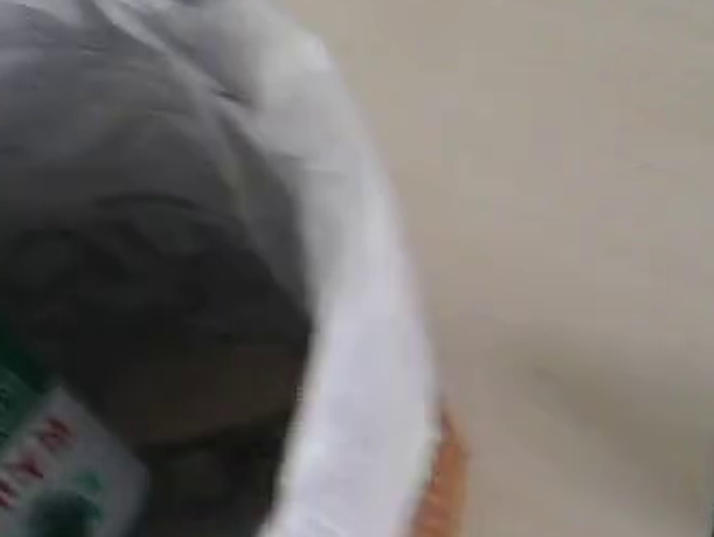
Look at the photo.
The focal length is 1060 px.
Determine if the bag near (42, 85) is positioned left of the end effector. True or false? true
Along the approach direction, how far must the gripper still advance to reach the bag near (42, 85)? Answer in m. approx. 0.220 m
